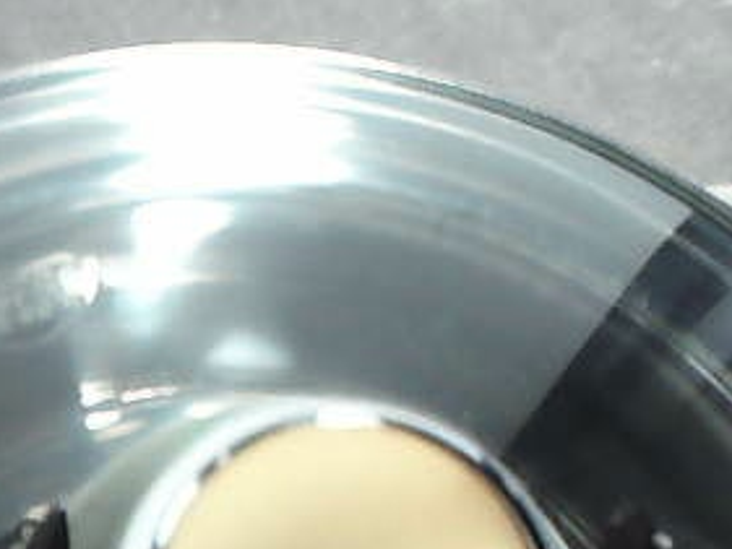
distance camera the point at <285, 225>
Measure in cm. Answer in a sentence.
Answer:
The camera sees the point at <285, 225> at a depth of 21.8 cm.
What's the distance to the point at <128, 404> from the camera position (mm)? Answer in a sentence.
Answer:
Seen from the camera, the point at <128, 404> lies at a depth of 220 mm.
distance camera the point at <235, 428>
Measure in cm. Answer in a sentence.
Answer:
Seen from the camera, the point at <235, 428> lies at a depth of 12.1 cm.
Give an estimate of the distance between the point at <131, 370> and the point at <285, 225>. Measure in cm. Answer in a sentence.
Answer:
The direct distance between the point at <131, 370> and the point at <285, 225> works out to 4.0 cm.
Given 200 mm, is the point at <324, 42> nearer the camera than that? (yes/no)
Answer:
No
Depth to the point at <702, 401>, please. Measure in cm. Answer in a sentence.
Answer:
In this image, the depth of the point at <702, 401> is roughly 21.2 cm.
